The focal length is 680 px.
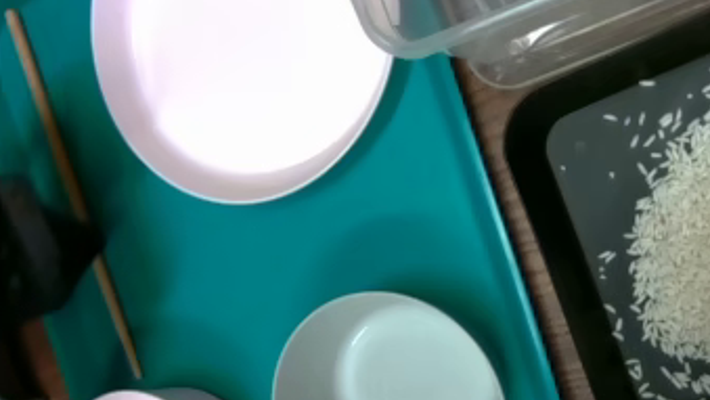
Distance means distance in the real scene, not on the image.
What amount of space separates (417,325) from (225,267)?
0.12 meters

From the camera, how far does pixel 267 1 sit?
0.38 metres

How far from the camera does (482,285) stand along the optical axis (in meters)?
0.34

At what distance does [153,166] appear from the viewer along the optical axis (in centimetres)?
39.9

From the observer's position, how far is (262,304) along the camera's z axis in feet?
1.30

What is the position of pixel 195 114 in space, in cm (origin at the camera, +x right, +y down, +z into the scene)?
(-8.6, -4.7, 40.3)

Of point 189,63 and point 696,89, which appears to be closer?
point 696,89

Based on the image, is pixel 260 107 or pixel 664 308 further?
pixel 260 107

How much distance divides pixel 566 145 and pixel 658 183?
46 millimetres

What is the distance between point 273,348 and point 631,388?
200mm

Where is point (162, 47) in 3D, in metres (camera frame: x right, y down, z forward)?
(-0.105, -0.084, 0.411)

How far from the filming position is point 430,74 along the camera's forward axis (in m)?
0.35

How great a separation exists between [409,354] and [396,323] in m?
0.02

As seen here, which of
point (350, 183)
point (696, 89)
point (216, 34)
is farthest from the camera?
point (216, 34)

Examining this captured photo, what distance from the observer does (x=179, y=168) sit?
0.40m

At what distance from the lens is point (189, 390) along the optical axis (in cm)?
41.4

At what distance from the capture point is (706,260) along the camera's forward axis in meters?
0.28

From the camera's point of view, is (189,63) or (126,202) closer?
(189,63)

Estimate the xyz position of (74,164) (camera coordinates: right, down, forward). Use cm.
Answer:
(-17.1, -2.0, 45.7)

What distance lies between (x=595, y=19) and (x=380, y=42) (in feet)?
0.37

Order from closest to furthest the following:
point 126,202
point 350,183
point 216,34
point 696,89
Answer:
point 696,89 < point 350,183 < point 216,34 < point 126,202

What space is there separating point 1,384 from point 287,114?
0.27 meters

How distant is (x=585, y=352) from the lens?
11.87 inches
